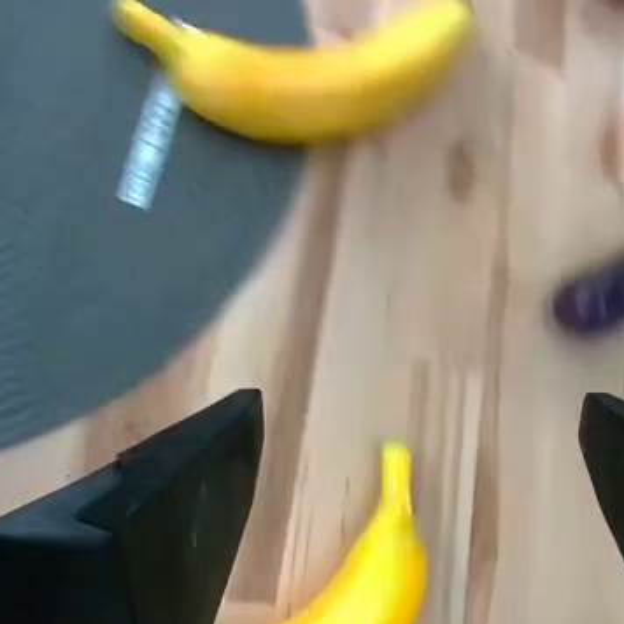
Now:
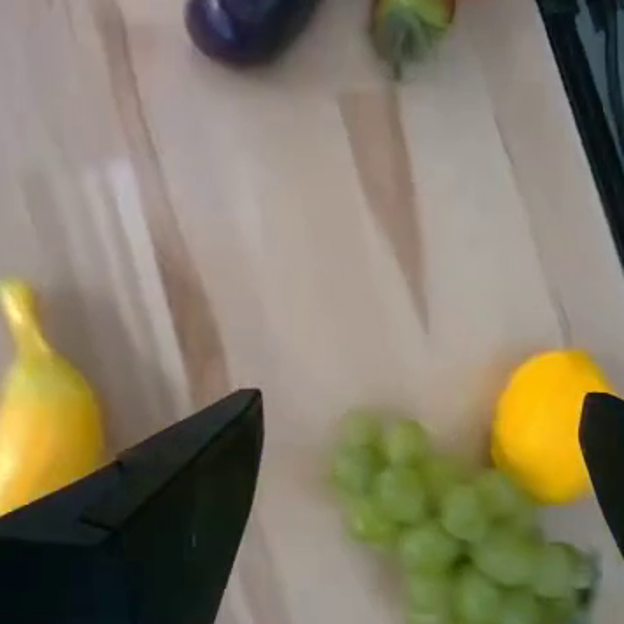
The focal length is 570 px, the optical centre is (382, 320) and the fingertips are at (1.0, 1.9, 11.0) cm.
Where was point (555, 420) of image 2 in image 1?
out of view
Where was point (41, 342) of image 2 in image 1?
[408, 507]
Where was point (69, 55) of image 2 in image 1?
[469, 287]
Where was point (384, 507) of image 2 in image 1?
out of view
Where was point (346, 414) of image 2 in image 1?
out of view
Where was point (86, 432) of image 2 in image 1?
[415, 593]
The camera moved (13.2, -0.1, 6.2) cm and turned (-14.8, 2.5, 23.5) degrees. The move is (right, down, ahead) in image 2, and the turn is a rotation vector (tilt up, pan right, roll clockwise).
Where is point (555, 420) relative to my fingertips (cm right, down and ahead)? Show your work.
In image 1: out of view, so can't triangulate
Depth by eye: about 22.9 cm
Right of the camera = (x - centre x) * depth / focal length = (555 - 382) * 22.9 / 570 = 7.0 cm
Down from the camera = (y - centre y) * depth / focal length = (420 - 320) * 22.9 / 570 = 4.0 cm
Offset = (right, down, depth) - fingertips = (7.0, 4.0, 22.9) - (1.0, 1.9, 11.0) = (6.0, 2.1, 11.9) cm
Is that point where the fingertips would close? no
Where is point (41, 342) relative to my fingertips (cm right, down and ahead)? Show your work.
In image 1: (408, 507)
Lens distortion: small
With the camera's turn undone = (408, 507) rotated by (14.8, -2.5, -23.5) degrees = (423, 338)
Parallax in x = 423 - 41 = 382 px
Pixels from centre = 423 - 382 = 41 px
Depth = (focal length * move right - pixels from centre * move ahead) / parallax = (570 * 13.2 - 41 * 6.2) / 382 = (7524 - 254.2) / 382 = 7269.8 / 382 = 19.0 cm
Right of the camera = (x - centre x) * depth / focal length = (41 - 382) * 19.0 / 570 = -11.4 cm
Down from the camera = (y - centre y) * depth / focal length = (342 - 320) * 19.0 / 570 = 0.7 cm
Offset = (right, down, depth) - fingertips = (-11.4, 0.7, 19.0) - (1.0, 1.9, 11.0) = (-12.4, -1.2, 8.0) cm
Is that point where the fingertips would close? no
